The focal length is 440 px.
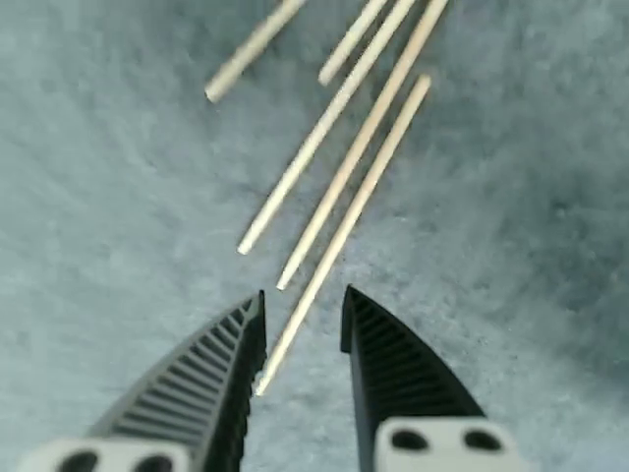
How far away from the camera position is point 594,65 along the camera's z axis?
0.189 m

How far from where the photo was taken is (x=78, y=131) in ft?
0.837

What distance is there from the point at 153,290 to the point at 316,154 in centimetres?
12.8

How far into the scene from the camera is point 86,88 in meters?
0.247

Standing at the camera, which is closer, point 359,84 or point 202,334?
point 202,334

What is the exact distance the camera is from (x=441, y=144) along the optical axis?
20.9 centimetres

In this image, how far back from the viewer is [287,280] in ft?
0.793

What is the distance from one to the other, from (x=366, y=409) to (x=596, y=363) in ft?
0.618

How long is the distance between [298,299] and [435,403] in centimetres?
16.0

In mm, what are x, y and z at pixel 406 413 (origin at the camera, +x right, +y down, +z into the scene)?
(18, 33, 83)

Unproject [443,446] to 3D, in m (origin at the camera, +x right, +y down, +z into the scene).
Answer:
(0.021, 0.033, 0.070)

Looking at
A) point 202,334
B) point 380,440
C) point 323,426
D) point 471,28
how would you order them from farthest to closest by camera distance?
point 323,426 > point 471,28 > point 202,334 > point 380,440

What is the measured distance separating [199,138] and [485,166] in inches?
5.73

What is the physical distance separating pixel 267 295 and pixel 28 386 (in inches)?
7.97

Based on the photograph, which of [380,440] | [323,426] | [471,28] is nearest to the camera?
[380,440]

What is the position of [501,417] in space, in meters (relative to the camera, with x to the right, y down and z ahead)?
(0.101, 0.096, 0.237)

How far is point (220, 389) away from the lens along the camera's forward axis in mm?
90

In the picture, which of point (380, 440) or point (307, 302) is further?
point (307, 302)

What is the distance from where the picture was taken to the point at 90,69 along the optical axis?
24.4 centimetres

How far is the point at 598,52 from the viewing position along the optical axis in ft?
0.614

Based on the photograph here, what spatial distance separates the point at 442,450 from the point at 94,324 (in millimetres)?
267

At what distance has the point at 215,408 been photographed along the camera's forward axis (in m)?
0.085
